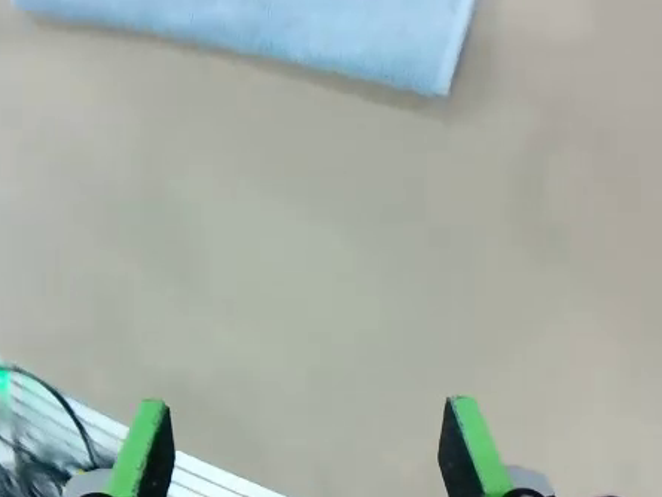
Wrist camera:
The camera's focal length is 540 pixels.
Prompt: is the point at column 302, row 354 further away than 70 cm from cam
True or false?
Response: False.

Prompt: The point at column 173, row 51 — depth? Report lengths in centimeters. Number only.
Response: 34.8

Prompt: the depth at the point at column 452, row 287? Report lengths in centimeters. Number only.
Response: 35.4

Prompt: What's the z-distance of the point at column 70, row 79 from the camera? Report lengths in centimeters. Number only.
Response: 36.9

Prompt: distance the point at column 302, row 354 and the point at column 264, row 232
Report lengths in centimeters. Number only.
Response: 9.5

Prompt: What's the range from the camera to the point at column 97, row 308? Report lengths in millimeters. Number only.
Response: 420

